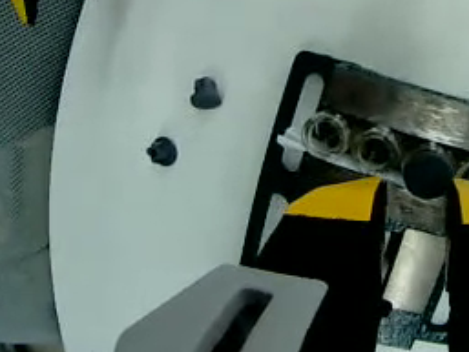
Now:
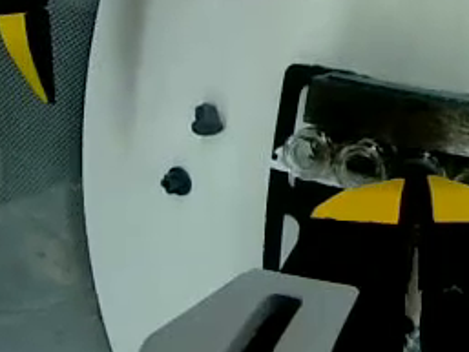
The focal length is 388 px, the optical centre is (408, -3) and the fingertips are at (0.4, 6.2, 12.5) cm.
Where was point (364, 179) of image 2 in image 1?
[372, 166]
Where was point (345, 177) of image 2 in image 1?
[360, 161]
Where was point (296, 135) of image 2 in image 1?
[308, 117]
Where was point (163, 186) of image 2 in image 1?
[148, 155]
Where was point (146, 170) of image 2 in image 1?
[130, 136]
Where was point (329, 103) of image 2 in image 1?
[349, 92]
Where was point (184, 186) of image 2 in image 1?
[170, 156]
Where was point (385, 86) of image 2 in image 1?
[392, 81]
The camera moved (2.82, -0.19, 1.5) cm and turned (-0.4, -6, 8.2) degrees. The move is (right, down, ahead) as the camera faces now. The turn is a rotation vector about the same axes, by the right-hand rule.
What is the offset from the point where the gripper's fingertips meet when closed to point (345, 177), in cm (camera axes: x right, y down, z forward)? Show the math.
Match in image 1: (360, 161)
Lens distortion: significant, but it mostly cancels in the depth
Without the rotation = (360, 161) rotated by (0.4, 6, -8.2) degrees = (424, 159)
Parallax in x = 424 - 345 = 79 px
Pixels from centre = 424 - 408 = 16 px
Depth = (focal length * move right - pixels from centre * move ahead) / parallax = (388 * 2.82 - 16 * 1.5) / 79 = (1094.16 - 24) / 79 = 1070.16 / 79 = 13.5 cm
Right of the camera: about -2.4 cm
Down from the camera: about 6.9 cm
From the fingertips = (right, down, depth) - fingertips = (-2.4, 6.9, 13.5) - (0.4, 6.2, 12.5) = (-2.8, 0.7, 1.0) cm
Is that point where the fingertips would close? maybe
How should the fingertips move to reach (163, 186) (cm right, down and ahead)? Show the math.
Match in image 1: (148, 155)
Lens distortion: too large to triangulate
Estimated depth: about 18.0 cm
Right of the camera: about -14.9 cm
Down from the camera: about 11.5 cm
From the fingertips = (right, down, depth) - fingertips = (-14.9, 11.5, 18.0) - (0.4, 6.2, 12.5) = (-15.3, 5.3, 5.5) cm
Is that point where the fingertips would close? no
